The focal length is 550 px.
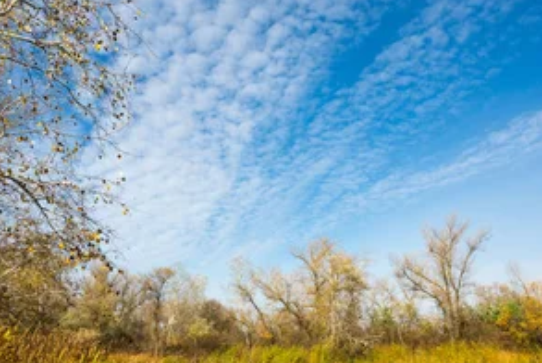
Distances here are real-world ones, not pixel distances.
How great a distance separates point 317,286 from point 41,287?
34081 mm

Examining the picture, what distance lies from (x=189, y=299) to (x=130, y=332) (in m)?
12.9

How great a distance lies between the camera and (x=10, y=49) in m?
7.31

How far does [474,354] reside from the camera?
2716 centimetres

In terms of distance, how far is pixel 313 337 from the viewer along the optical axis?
4041cm

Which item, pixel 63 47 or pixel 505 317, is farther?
pixel 505 317

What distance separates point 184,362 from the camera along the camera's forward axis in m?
40.3

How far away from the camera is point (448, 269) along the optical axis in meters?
41.4

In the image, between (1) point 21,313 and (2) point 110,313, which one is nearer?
(1) point 21,313

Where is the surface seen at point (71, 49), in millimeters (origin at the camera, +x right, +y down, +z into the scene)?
(-2676, -1752, 7296)

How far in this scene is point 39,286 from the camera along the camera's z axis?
812 cm

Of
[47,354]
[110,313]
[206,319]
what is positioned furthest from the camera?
[206,319]

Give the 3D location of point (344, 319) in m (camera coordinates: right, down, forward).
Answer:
(4.74, 9.01, 35.73)

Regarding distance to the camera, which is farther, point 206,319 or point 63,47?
point 206,319

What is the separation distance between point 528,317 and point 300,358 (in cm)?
1400

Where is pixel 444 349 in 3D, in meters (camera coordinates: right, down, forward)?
(9.13, 8.89, 29.21)

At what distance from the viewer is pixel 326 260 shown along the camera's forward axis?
42003 mm

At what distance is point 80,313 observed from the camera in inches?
1599

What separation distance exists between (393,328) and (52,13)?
35410 mm

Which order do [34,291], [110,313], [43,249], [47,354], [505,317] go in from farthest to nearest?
[110,313], [505,317], [34,291], [47,354], [43,249]

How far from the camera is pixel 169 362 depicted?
39.5 m

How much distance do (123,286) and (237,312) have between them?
1225 centimetres

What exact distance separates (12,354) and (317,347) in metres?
30.5
